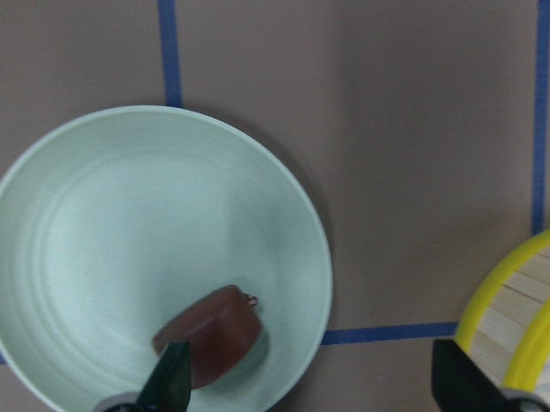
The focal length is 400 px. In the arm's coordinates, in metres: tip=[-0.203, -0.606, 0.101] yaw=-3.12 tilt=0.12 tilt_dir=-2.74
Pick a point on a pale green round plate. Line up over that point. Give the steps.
Pale green round plate: pixel (138, 209)
Going straight down, the gripper lands at: (282, 287)
Error right in the image ≈ -0.087 m
Error up in the image ≈ 0.053 m
Image right, in the arm's axes = (cos(yaw), sin(yaw)) = (cos(-3.12), sin(-3.12)) = (-1.000, -0.022)
Image up, in the arm's axes = (-sin(yaw), cos(yaw)) = (0.022, -1.000)
Move = error right × image right + error up × image up = -0.087 × (-1.000, -0.022) + 0.053 × (0.022, -1.000) = (0.088, -0.051) m
New position = tip + move = (-0.203, -0.606) + (0.088, -0.051) = (-0.115, -0.657) m
Distance to move = √(0.088² + (-0.051)²) = 0.102 m
Already lined up (within 0.02 m)? 0.102 ≥ 0.02, so no
